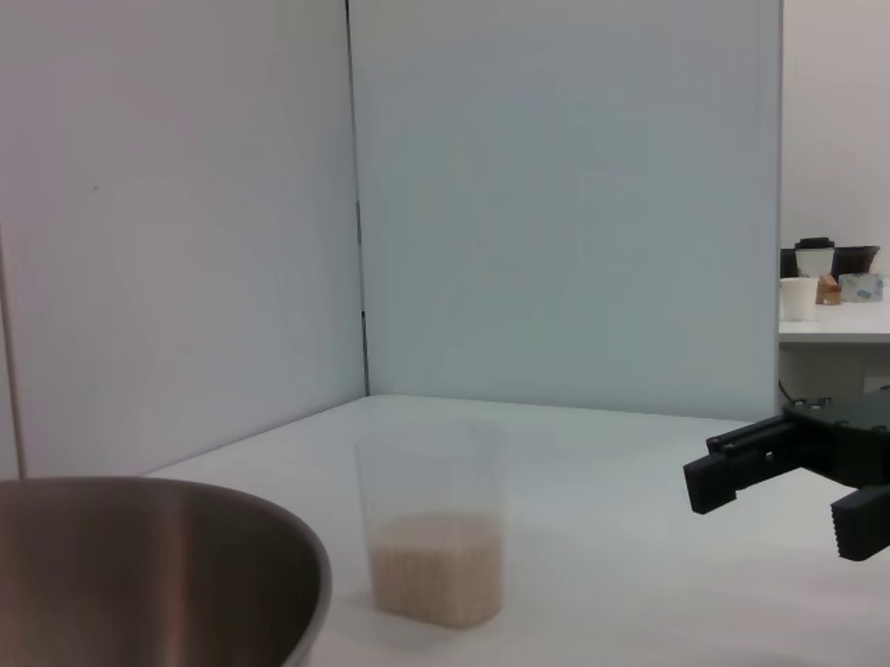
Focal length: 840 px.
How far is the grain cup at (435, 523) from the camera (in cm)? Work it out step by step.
Actual span ≈ 6.0 cm
Opposite edges: (365, 528), (503, 520)
Span in the image = √((503 - 365)² + (528 - 520)²) = 138 px
Distance = focal length · actual span / span in the image = 840 · 6.0 / 138 = 36.5 cm
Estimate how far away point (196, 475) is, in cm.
61.9
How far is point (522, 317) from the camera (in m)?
0.808
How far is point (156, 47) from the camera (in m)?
0.633
